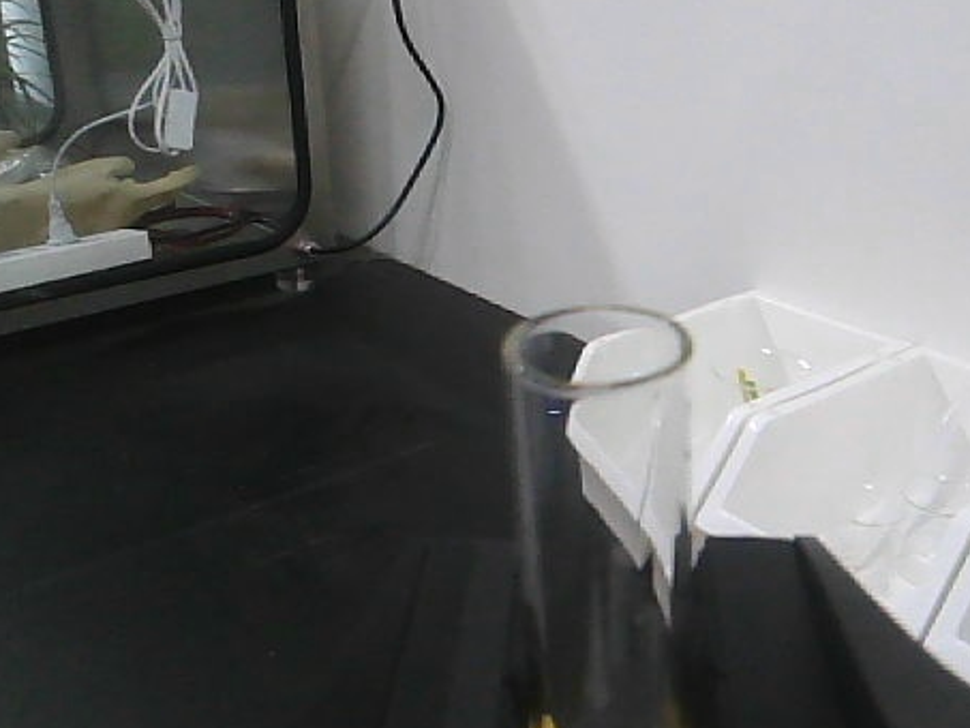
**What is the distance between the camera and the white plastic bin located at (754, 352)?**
0.857 m.

